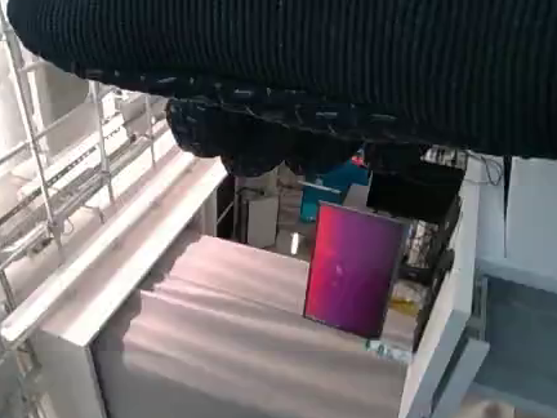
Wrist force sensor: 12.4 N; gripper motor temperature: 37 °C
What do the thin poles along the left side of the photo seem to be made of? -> They seem to be made of metal.
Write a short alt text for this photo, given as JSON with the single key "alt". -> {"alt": "A dark ribbed glove-like shape hangs over a pale work surface, with a brightly coloured panel standing behind it and metal racks to the left."}
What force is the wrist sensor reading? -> The wrist force sensor reads 12.4 N.
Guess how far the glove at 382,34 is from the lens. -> I'd say 6.7cm.
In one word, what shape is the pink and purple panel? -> Rectangular
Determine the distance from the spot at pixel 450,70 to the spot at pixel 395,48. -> Roughly 0.7cm.
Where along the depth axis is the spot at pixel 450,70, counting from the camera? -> The spot at pixel 450,70 sits about 6.6cm away.
